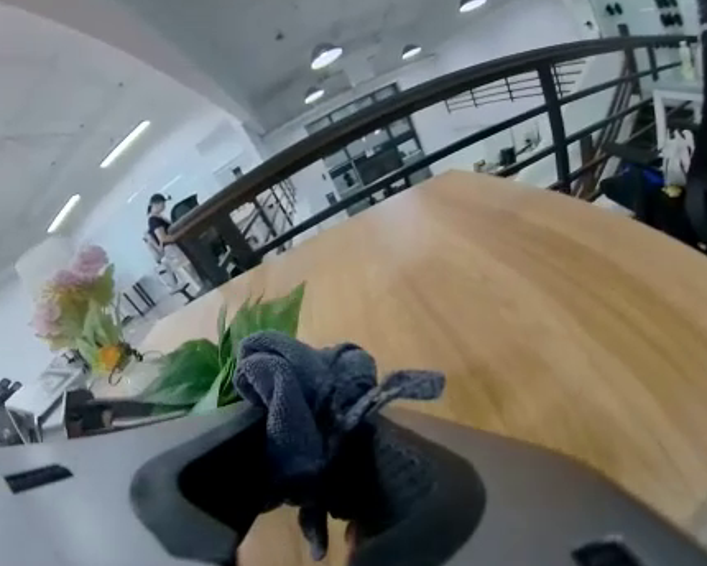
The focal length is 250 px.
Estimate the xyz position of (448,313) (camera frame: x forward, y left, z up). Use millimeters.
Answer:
(291, -112, -36)

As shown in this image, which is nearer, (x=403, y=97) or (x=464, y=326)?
(x=464, y=326)

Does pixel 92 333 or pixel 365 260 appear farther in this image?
pixel 365 260

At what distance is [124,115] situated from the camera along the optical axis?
2580 millimetres

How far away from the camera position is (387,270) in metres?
0.424

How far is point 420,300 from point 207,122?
5.156m

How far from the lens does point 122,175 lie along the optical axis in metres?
3.399

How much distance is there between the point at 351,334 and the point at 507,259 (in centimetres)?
23.3

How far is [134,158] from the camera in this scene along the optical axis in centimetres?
332.7

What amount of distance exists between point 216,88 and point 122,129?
2785 mm

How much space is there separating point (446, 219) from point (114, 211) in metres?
6.196

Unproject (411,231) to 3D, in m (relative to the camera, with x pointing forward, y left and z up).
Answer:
(0.496, -0.118, 0.103)

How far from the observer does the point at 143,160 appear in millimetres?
3444

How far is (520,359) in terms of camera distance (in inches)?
8.18

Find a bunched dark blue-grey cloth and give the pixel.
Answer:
[301,402]

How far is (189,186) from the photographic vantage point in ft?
13.256

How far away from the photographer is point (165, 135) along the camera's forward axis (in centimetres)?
336.0

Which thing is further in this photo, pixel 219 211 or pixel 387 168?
pixel 387 168
